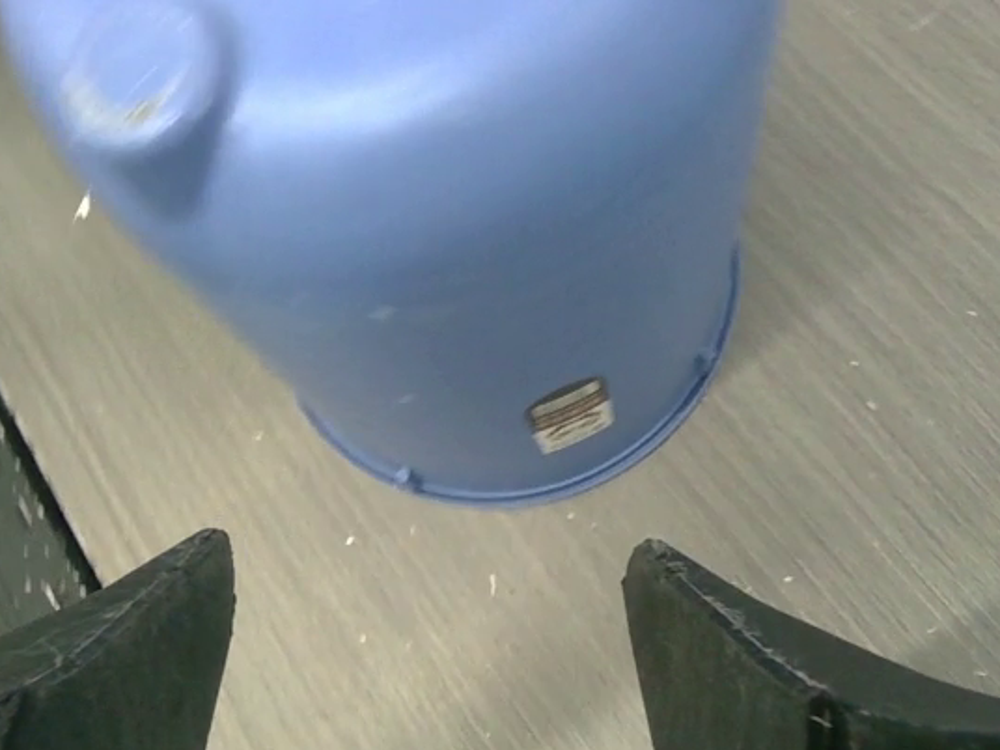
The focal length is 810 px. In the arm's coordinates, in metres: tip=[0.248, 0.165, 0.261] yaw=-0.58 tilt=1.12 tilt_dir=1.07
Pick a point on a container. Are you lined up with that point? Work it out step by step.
Container: at (428, 178)
Where the gripper would land if lowered straight down: (522, 615)
Error right in the image: about 0.001 m
Error up in the image: about 0.075 m
Image right, in the arm's axes = (cos(yaw), sin(yaw)) = (cos(-0.58), sin(-0.58)) = (0.836, -0.548)
Image up, in the arm's axes = (-sin(yaw), cos(yaw)) = (0.548, 0.836)
Move = error right * image right + error up * image up = 0.001 * (0.836, -0.548) + 0.075 * (0.548, 0.836) = (0.042, 0.062) m
Goal = tip + move = (0.248, 0.165) + (0.042, 0.062) = (0.290, 0.227) m
Length of the move = sqrt(0.042^2 + 0.062^2) = 0.075 m
Lined up (within 0.02 m)? 0.075 >= 0.02, so no
